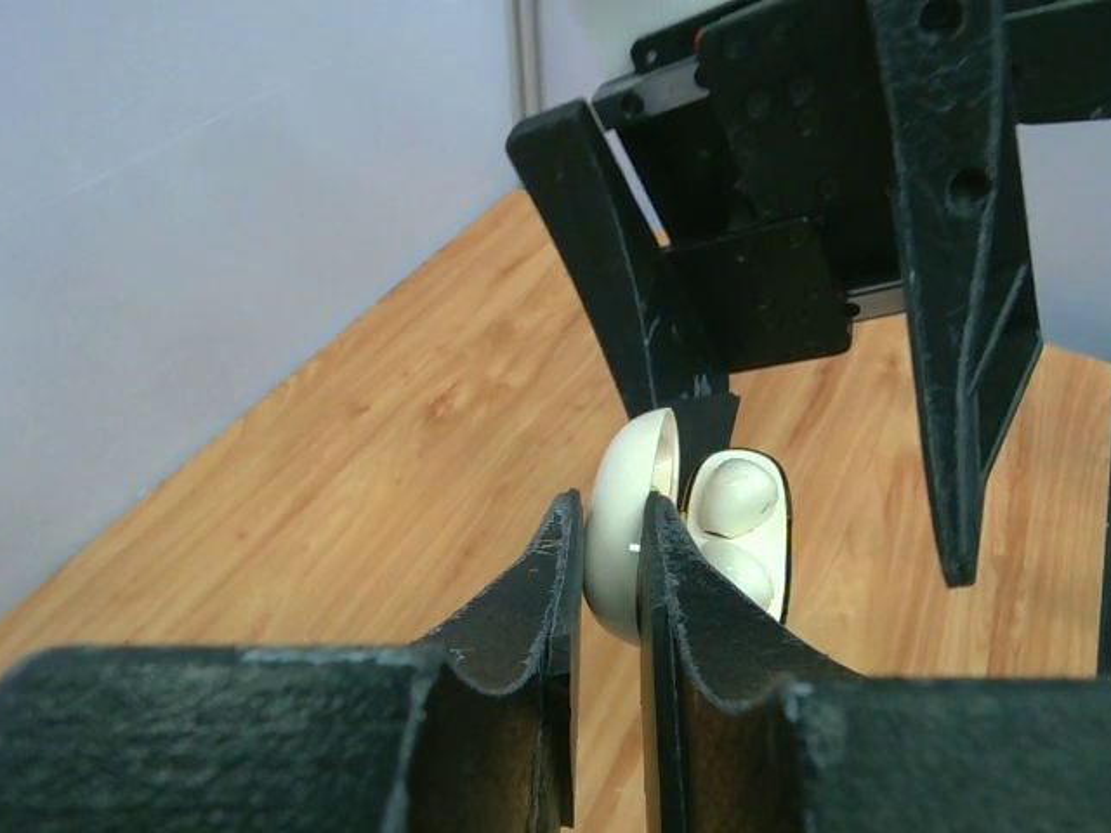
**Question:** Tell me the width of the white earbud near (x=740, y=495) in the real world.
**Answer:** 1.5 cm

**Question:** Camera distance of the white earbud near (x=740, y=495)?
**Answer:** 15.5 cm

